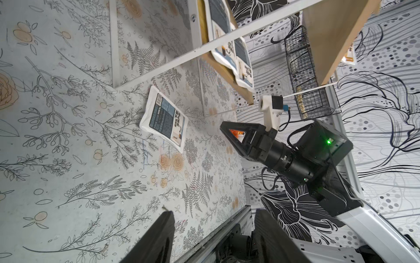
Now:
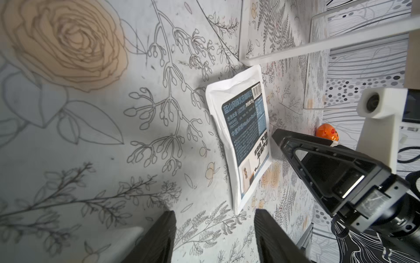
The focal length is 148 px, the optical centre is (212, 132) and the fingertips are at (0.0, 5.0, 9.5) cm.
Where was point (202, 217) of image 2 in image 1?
[94, 183]
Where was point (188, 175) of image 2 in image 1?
[76, 156]
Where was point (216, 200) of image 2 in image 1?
[108, 174]
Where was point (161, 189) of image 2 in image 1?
[52, 162]
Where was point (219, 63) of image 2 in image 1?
[96, 91]
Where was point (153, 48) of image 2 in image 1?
[36, 88]
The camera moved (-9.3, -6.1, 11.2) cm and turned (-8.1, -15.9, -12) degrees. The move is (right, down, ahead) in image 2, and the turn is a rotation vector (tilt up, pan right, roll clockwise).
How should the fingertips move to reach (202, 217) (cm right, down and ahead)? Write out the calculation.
Same point in image 1: (94, 183)
Lens distortion: small
Corrected for the turn = (94, 183) rotated by (8.1, 15.9, 12) degrees = (148, 138)
Shift in y = 138 − 217 = -79 px
Pixels from centre = 138 − 132 = 6 px
Depth = (focal length × move down − pixels from centre × move ahead) / shift = (148 × (-6.1) − 6 × 11.2) / (-79) = (-902.8 − 67.2) / (-79) = -970 / (-79) = 12.3 cm
Right of the camera ≈ -0.9 cm
Down from the camera ≈ 6.6 cm
From the fingertips = (right, down, depth) − fingertips = (-0.9, 6.6, 12.3) − (0.0, 5.0, 9.5) = (-0.9, 1.6, 2.8) cm
Between the fingers? no
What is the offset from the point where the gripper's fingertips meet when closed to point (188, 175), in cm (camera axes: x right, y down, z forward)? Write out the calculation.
Same point in image 1: (76, 156)
Lens distortion: small
Corrected for the turn = (76, 156) rotated by (8.1, 15.9, 12) degrees = (138, 113)
Shift in y = 113 − 175 = -62 px
Pixels from centre = 113 − 132 = -19 px
Depth = (focal length × move down − pixels from centre × move ahead) / shift = (148 × (-6.1) − (-19) × 11.2) / (-62) = (-902.8 − (-212.8)) / (-62) = -690 / (-62) = 11.1 cm
Right of the camera ≈ -1.8 cm
Down from the camera ≈ 3.0 cm
From the fingertips = (right, down, depth) − fingertips = (-1.8, 3.0, 11.1) − (0.0, 5.0, 9.5) = (-1.8, -2.0, 1.6) cm
Between the fingers? no
